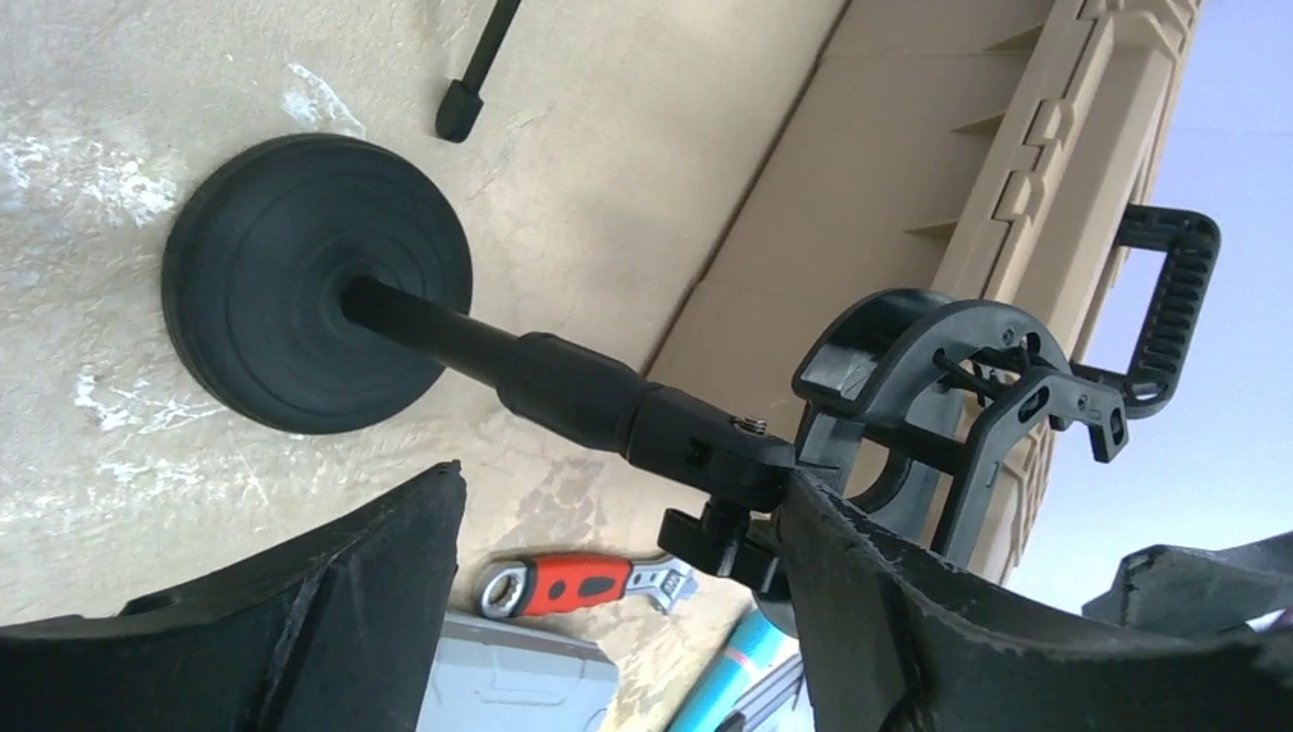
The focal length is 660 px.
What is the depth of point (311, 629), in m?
0.078
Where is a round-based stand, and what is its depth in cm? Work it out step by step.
Location: (316, 214)
Edges: (258, 419), (370, 146)
Span in pixels = sqrt((370 - 258)**2 + (419 - 146)**2) = 295 px
Physical span ~ 10.5 cm
Distance = focal length * physical span / span in pixels = 660 * 10.5 / 295 = 23.5 cm
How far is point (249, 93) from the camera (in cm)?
20.7
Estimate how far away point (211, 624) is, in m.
0.062
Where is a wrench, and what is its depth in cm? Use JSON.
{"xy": [554, 583], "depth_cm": 38.2}
